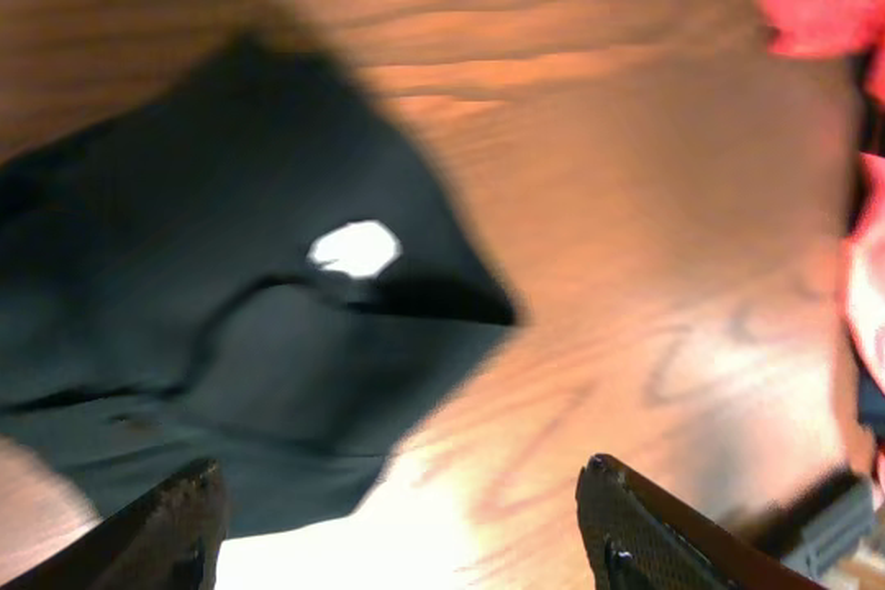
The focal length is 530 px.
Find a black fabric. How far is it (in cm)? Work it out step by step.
Position in the image: (158, 344)
Endpoints: (8, 435), (433, 179)
Apparent span = √((433 - 8)² + (435 - 179)²) = 496 px
Physical span ≈ 21.9 cm
Depth = focal length × physical span / apparent span = 530 × 21.9 / 496 = 23.4 cm
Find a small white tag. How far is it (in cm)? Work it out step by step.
Position in the image: (354, 251)
Endpoints: (310, 249), (400, 249)
Apparent span = 400 - 310 = 90 px
Physical span ≈ 4.6 cm
Depth = focal length × physical span / apparent span = 530 × 4.6 / 90 = 27.1 cm
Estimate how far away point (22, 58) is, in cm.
20.1
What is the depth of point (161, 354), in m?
0.231
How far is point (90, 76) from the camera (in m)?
0.210
